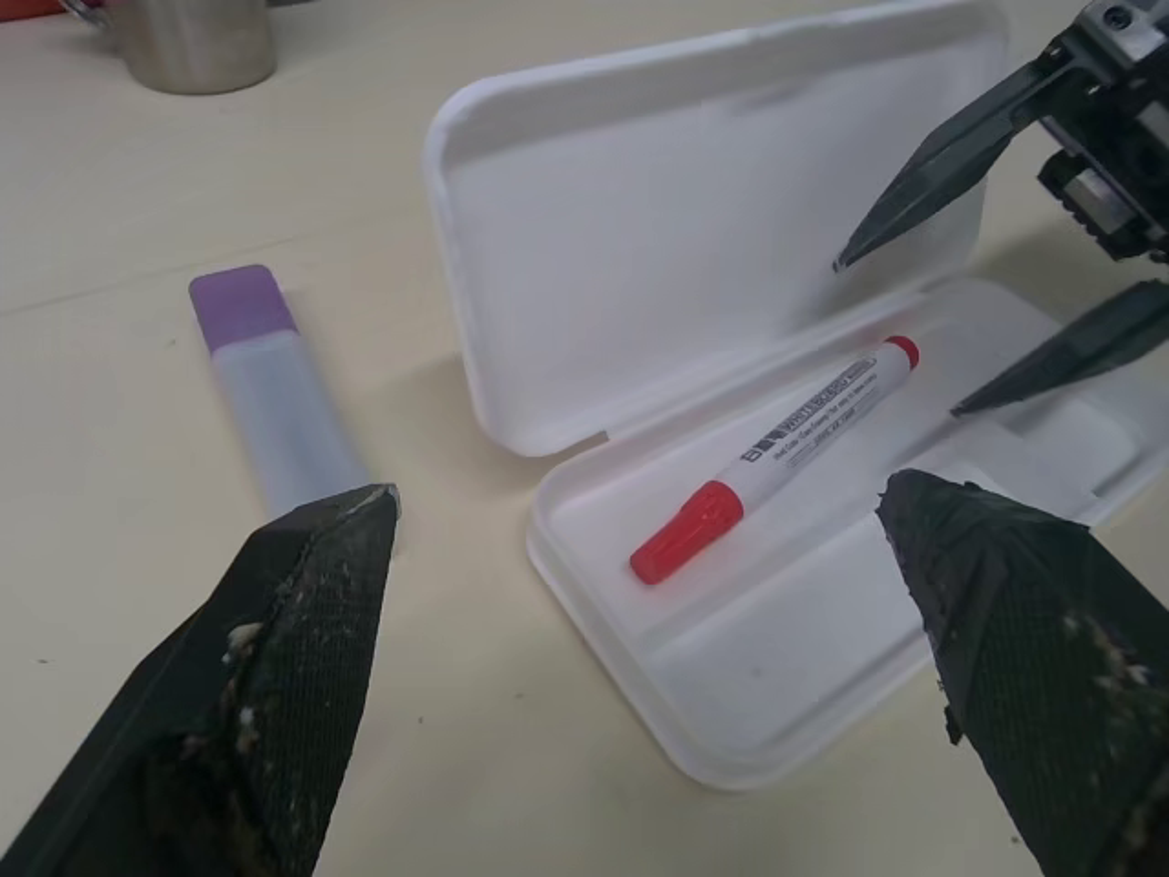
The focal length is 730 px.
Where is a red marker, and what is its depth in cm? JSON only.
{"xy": [769, 464], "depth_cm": 21.3}
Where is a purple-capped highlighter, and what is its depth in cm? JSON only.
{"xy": [302, 455], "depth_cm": 20.3}
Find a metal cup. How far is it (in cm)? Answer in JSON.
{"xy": [185, 46], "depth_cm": 34.4}
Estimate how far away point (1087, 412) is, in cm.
24.8
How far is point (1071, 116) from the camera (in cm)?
20.5
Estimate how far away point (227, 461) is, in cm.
20.9
